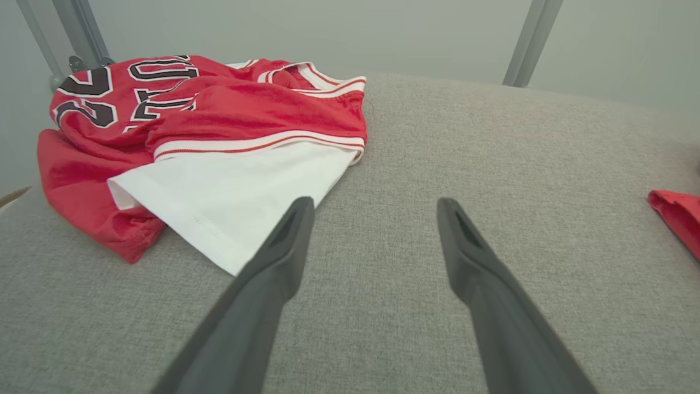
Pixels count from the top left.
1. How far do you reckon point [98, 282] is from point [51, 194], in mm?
63
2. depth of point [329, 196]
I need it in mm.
217
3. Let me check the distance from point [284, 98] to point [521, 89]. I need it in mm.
298
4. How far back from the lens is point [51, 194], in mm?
180
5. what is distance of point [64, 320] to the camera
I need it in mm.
153
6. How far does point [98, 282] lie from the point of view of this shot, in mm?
167
